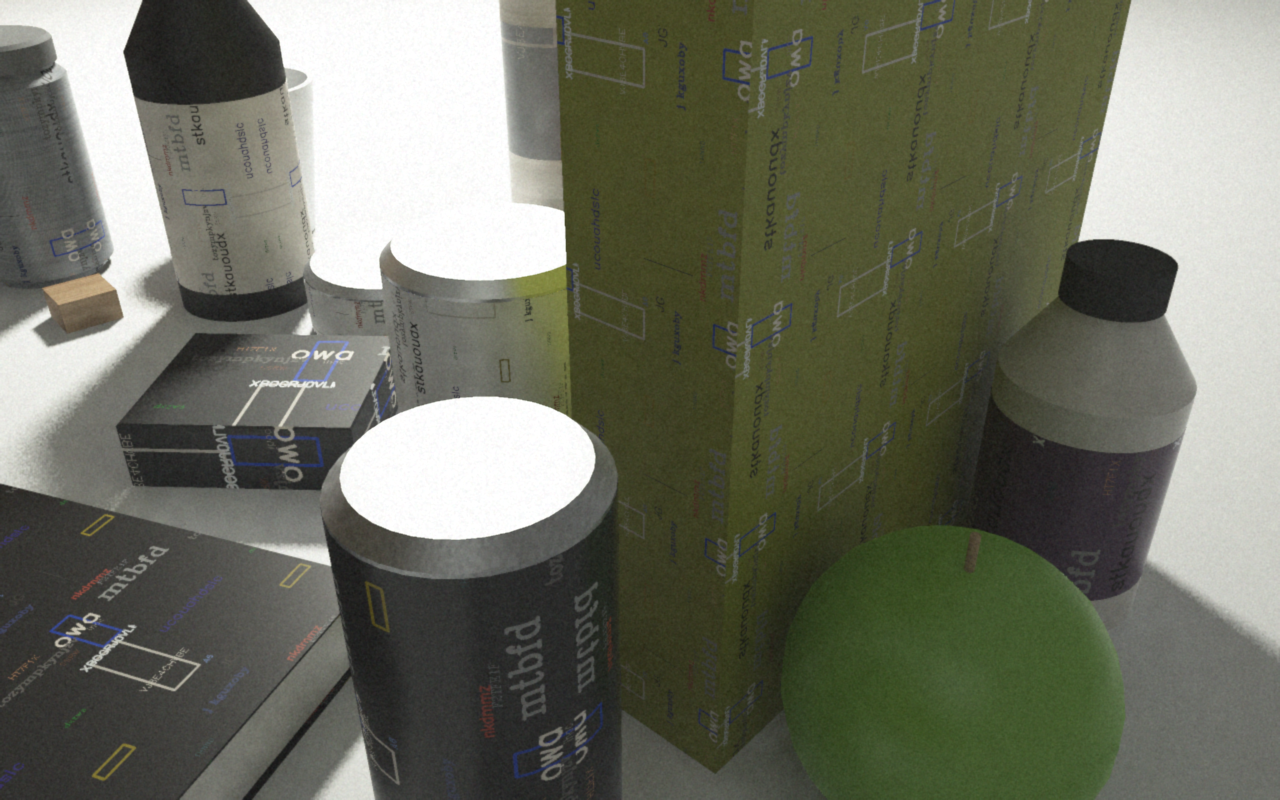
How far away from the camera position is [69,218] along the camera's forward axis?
0.565 m

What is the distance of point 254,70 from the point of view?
19.42 inches

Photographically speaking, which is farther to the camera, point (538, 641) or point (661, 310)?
point (661, 310)

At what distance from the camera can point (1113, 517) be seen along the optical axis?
32.2 cm

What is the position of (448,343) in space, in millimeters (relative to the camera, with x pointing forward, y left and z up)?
(297, 53, 15)

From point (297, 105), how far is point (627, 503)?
1.356 feet

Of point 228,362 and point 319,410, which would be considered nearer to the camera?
point 319,410

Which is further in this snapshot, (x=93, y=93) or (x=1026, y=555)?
(x=93, y=93)

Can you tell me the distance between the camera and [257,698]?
0.951ft

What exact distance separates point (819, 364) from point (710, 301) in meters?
0.044

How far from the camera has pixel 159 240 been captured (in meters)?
0.633

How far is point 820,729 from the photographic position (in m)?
0.255

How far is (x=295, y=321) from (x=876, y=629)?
0.382m

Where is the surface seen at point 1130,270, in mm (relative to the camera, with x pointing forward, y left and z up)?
(303, -138, 36)

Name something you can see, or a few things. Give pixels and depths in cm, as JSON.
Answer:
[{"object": "bottle", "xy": [1088, 423], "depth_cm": 30.8}]

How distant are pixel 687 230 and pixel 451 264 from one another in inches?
3.72

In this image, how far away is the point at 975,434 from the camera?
36.2cm

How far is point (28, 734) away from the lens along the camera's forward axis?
27.9cm
